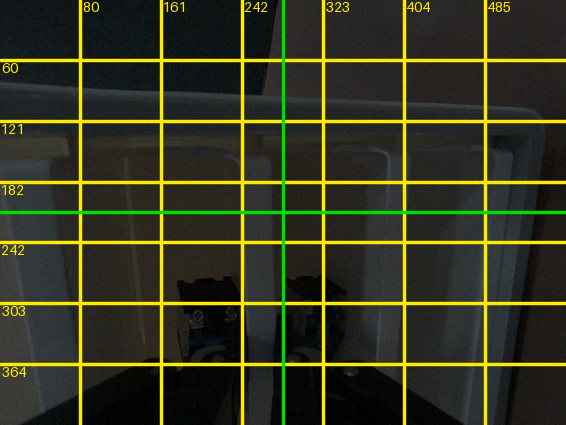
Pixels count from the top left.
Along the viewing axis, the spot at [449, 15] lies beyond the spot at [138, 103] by 13 cm.
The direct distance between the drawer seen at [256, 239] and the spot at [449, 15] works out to 22 cm.
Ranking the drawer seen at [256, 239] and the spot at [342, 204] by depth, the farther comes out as the spot at [342, 204].
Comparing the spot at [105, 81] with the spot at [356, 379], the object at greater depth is the spot at [105, 81].
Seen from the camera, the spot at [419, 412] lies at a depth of 9 cm.
